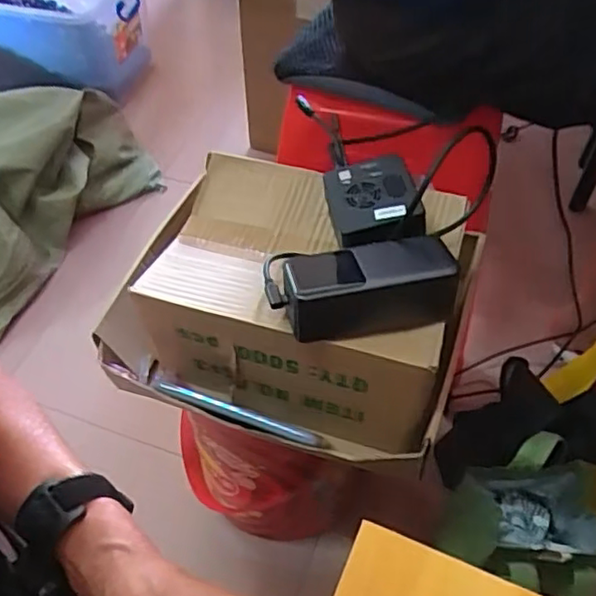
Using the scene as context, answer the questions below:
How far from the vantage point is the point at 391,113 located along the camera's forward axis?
71.7 cm

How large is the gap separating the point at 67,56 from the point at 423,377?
3.727 ft

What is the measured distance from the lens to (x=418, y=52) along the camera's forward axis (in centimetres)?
64.6

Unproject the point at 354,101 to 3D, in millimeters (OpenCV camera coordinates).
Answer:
(63, -222, 731)

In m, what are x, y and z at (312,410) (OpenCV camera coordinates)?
(0.013, 0.105, 0.582)

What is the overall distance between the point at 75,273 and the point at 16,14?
1.771 ft

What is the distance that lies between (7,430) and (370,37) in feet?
1.74

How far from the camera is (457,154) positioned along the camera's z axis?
710 millimetres

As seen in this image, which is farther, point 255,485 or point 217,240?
point 255,485

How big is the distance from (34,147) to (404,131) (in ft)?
2.47

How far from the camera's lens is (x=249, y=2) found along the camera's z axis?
1005 millimetres

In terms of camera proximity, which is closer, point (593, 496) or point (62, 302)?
point (593, 496)

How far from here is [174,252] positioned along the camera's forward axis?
0.57m

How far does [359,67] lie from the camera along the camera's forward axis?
72.8cm

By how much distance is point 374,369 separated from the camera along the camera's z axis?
19.64 inches

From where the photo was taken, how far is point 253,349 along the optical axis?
20.78 inches

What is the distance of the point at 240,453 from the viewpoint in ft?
2.25

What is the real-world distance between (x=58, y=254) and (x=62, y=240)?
2.7cm

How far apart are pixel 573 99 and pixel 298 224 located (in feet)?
1.07

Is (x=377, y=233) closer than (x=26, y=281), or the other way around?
(x=377, y=233)

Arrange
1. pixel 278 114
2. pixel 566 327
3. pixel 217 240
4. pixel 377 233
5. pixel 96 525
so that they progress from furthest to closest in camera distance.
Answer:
pixel 278 114
pixel 566 327
pixel 217 240
pixel 377 233
pixel 96 525

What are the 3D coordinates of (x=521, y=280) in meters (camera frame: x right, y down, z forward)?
(0.373, -0.028, 1.082)

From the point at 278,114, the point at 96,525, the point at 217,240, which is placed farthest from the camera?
the point at 278,114
